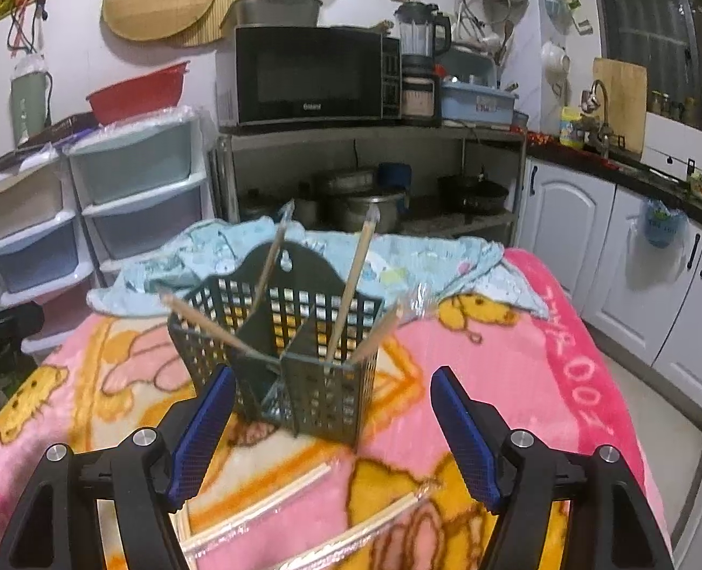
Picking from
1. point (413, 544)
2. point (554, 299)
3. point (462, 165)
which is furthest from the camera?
point (462, 165)

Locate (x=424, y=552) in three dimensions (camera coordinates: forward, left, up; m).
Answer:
(0.186, -0.059, -0.202)

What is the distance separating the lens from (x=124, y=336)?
39.9 centimetres

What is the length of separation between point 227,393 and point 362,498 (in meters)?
0.196

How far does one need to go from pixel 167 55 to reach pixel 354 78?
2.039ft

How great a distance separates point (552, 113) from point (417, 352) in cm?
167.9

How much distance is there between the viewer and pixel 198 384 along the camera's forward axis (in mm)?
296

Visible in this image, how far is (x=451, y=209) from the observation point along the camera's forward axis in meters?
1.314

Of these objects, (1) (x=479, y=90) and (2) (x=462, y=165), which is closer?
(1) (x=479, y=90)

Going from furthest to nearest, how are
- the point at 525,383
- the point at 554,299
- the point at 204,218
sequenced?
the point at 204,218 → the point at 554,299 → the point at 525,383

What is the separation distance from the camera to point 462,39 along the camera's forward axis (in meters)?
1.041

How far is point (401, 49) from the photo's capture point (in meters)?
0.833

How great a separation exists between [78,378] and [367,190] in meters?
0.927

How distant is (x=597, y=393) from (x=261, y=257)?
406 millimetres

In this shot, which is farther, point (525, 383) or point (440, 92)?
point (440, 92)

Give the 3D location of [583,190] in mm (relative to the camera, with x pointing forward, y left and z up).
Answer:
(1011, -904, 361)

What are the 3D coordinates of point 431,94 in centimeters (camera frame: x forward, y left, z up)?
(87.9, -25.5, 58.5)

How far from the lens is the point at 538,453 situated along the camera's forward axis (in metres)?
0.066

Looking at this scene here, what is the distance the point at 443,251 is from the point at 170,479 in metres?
0.605

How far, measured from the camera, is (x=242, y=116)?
2.215 ft

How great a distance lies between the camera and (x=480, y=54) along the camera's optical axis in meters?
1.080

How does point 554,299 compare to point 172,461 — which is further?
point 554,299

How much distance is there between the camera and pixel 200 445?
76mm
